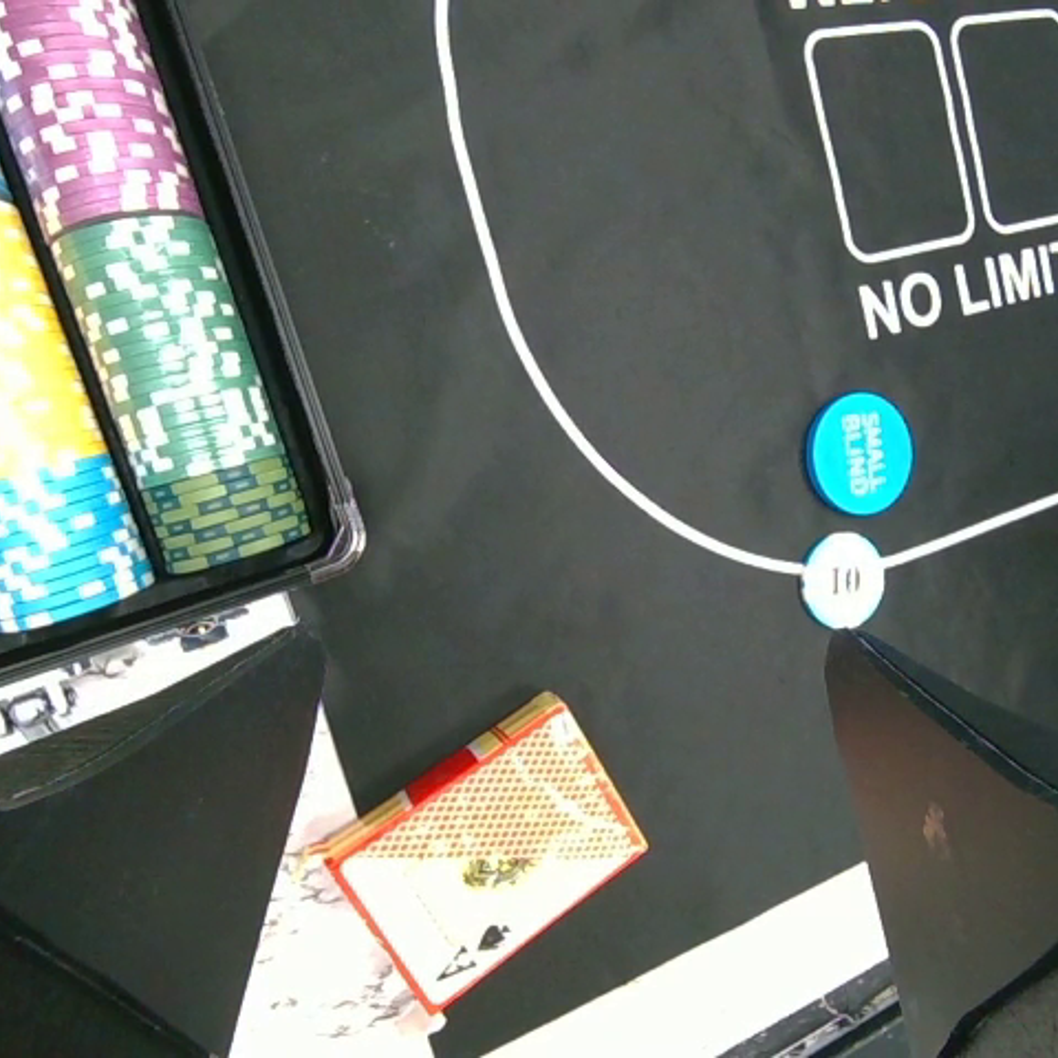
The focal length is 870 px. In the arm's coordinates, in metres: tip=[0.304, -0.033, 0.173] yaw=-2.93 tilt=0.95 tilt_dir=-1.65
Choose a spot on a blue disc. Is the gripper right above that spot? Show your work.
Blue disc: pixel (860, 441)
Going straight down, the gripper lands at: (419, 602)
Gap right in the picture ~ 0.178 m
Gap up in the picture ~ 0.062 m
Picture right, in the arm's axes = (cos(yaw), sin(yaw)) = (cos(-2.93), sin(-2.93)) = (-0.978, -0.210)
Picture up, in the arm's axes = (-sin(yaw), cos(yaw)) = (0.210, -0.978)
Move = gap right * picture right + gap up * picture up = 0.178 * (-0.978, -0.210) + 0.062 * (0.210, -0.978) = (-0.161, -0.098) m
New position = tip + move = (0.304, -0.033) + (-0.161, -0.098) = (0.143, -0.131) m
Length of the move = sqrt((-0.161)**2 + (-0.098)**2) = 0.188 m
Lined up (within 0.02 m)? 0.188 >= 0.02, so no
